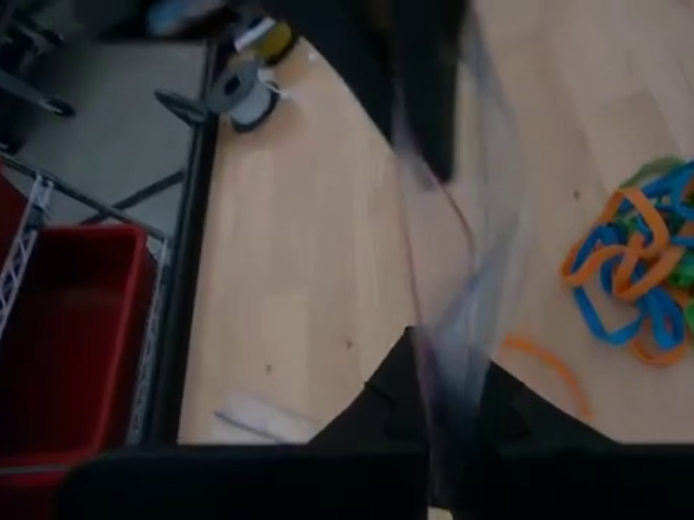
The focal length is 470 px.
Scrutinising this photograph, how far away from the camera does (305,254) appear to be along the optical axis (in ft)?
1.240

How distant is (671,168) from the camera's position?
0.243 metres

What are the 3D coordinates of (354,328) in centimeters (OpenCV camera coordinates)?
(0.6, 4.7, 32.2)

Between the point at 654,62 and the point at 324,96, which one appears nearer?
the point at 654,62

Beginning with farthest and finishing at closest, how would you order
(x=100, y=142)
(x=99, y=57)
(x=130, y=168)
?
1. (x=99, y=57)
2. (x=100, y=142)
3. (x=130, y=168)

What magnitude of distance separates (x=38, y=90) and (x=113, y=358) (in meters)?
2.940

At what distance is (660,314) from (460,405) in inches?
7.00

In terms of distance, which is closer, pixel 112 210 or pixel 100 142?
pixel 112 210

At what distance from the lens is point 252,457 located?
0.117 feet

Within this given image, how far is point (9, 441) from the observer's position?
3.312 ft

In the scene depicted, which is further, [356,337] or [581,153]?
[356,337]

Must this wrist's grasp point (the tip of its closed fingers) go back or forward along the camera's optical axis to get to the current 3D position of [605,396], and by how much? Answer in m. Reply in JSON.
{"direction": "forward", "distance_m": 0.112}

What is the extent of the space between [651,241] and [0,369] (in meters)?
1.138

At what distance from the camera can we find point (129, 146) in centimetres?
235.6

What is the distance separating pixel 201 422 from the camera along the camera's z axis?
366mm

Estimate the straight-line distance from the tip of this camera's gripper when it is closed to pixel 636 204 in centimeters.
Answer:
16.1

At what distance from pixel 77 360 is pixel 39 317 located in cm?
14.4

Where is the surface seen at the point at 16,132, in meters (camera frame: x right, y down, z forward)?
(-2.184, -0.850, 3.328)

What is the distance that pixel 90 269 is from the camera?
4.267ft

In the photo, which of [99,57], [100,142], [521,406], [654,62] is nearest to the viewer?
[521,406]

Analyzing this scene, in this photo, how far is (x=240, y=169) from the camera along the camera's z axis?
1.566 feet

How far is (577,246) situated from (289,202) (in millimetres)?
245

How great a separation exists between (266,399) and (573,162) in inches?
10.31

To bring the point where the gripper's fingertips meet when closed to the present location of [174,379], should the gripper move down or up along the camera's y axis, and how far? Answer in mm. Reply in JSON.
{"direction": "down", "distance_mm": 77}

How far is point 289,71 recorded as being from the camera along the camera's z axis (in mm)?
502

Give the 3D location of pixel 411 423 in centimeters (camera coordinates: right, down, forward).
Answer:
(0.9, 2.2, 6.2)

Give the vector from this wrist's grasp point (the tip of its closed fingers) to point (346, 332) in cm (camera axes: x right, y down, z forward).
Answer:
(-2.1, 3.0, 21.8)
